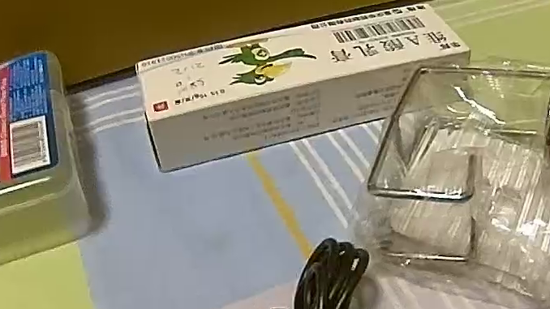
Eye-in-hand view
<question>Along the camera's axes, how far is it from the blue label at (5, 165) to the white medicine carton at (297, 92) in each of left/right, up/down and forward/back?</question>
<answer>95 mm right, 27 mm up, 36 mm forward</answer>
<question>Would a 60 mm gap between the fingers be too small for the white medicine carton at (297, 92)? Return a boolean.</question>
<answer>False</answer>
